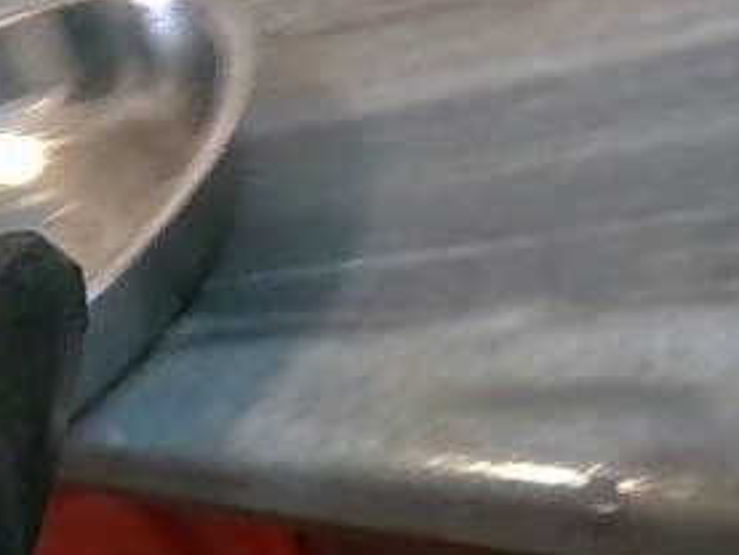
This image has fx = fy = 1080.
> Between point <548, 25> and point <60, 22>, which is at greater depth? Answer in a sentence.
When point <548, 25> and point <60, 22> are compared by camera distance, the farther is point <60, 22>.
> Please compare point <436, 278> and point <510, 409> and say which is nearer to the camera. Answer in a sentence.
Out of point <436, 278> and point <510, 409>, closest to the camera is point <510, 409>.
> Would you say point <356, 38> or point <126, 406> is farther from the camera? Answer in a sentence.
Ranking point <356, 38> and point <126, 406> by depth, the farther comes out as point <356, 38>.
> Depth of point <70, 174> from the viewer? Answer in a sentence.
In this image, the depth of point <70, 174> is roughly 25.5 centimeters.
